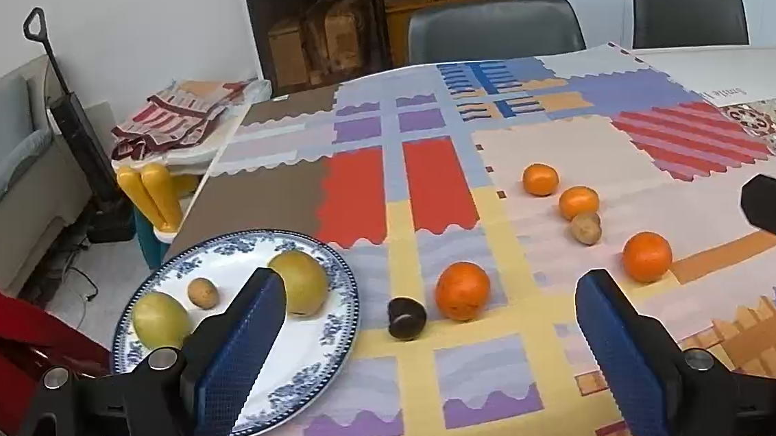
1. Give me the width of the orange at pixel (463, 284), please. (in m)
0.036 meters.
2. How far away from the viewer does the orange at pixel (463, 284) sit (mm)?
276 millimeters.
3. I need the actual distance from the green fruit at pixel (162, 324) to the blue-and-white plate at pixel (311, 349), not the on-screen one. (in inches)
4.6 inches.
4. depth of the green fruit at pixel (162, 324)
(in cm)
25.1 centimeters.
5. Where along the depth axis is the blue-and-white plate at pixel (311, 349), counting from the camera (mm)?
266 millimeters.
